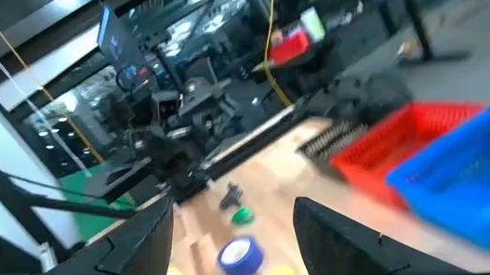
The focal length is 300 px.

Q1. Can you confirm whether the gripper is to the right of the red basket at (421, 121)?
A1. no

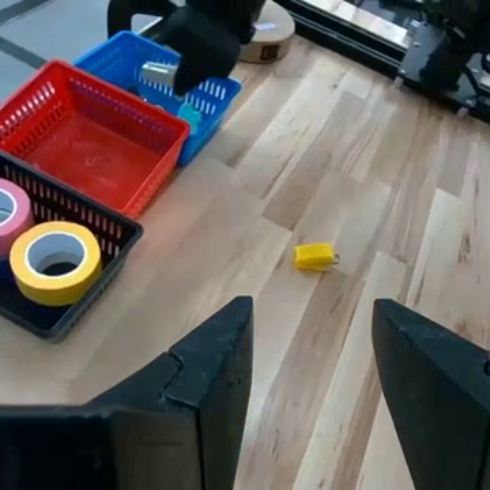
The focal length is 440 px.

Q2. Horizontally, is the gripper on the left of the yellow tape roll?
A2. no

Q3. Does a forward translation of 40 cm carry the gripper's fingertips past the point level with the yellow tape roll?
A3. yes

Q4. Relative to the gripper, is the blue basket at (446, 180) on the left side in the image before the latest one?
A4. no

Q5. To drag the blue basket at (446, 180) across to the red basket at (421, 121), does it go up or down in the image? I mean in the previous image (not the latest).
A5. up

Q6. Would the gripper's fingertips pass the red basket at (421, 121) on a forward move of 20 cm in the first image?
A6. no

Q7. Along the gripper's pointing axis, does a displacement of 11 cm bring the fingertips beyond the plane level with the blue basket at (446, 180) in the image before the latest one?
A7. no

